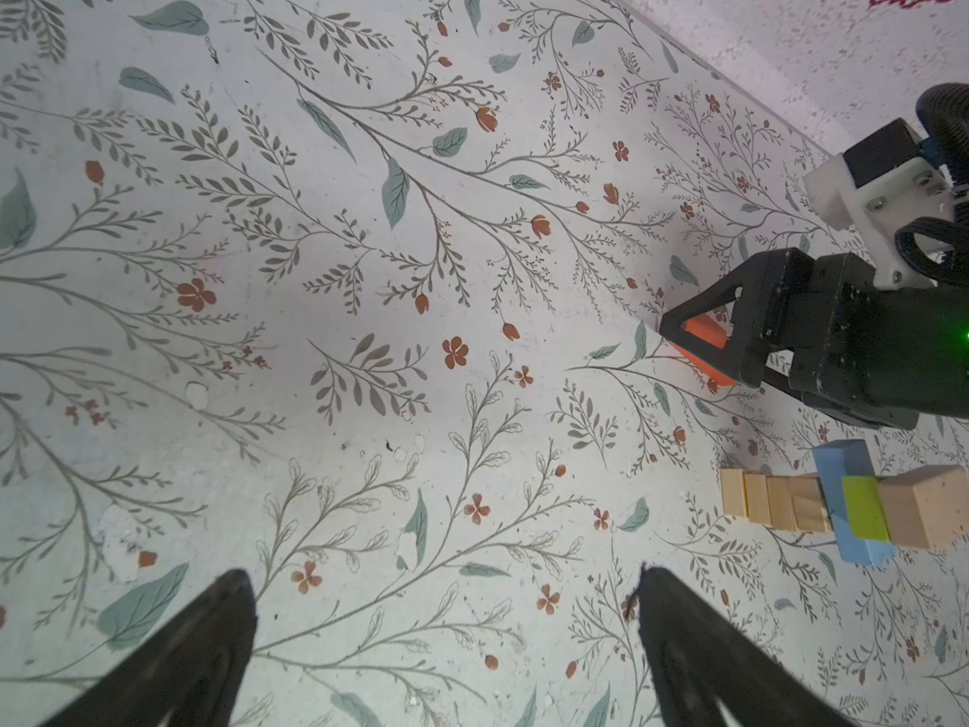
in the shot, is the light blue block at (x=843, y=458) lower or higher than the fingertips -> Higher
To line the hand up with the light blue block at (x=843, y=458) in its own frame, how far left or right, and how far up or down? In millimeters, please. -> 221 to the right, then 62 down
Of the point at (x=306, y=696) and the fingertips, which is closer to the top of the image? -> The fingertips
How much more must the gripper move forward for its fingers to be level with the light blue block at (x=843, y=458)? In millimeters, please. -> 118
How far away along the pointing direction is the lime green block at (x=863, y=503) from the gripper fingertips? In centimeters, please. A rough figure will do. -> 10
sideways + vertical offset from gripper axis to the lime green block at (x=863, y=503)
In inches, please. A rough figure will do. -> 9 to the right, then 3 down
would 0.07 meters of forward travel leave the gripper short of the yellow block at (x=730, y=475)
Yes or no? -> Yes
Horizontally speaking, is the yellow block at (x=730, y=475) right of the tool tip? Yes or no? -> Yes
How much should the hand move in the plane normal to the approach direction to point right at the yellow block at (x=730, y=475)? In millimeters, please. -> 197 to the right, then 109 down
